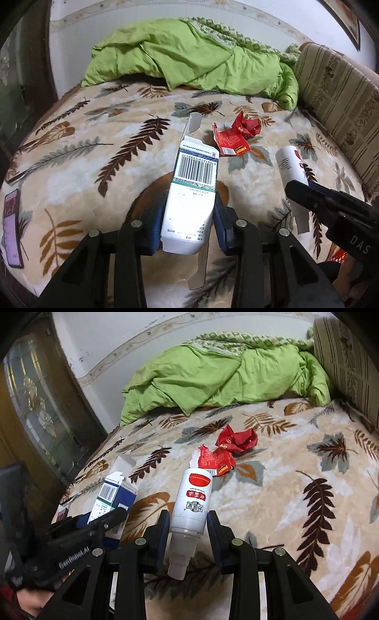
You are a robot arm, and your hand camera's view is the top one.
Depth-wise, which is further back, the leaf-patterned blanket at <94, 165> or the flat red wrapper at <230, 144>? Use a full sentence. Measured from the camera, the farther of the leaf-patterned blanket at <94, 165> and the flat red wrapper at <230, 144> is the flat red wrapper.
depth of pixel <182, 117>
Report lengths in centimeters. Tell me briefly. Looking through the camera, pixel <182, 117> is about 36.3 cm away.
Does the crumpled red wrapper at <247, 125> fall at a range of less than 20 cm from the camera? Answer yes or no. no
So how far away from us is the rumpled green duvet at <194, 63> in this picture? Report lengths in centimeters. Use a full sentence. The rumpled green duvet at <194, 63> sits 46.6 cm from the camera.
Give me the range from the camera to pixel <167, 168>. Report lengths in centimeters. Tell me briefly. The distance between the lens and pixel <167, 168> is 23.9 cm.
